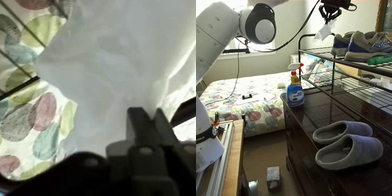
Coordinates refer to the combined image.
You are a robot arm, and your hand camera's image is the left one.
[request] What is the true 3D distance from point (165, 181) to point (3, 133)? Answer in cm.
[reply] 118.0
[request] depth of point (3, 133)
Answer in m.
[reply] 1.238
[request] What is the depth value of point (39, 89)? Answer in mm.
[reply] 1317
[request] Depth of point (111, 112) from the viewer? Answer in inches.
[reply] 6.8
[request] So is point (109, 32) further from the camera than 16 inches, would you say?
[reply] No.
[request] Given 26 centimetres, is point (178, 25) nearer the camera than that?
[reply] Yes.
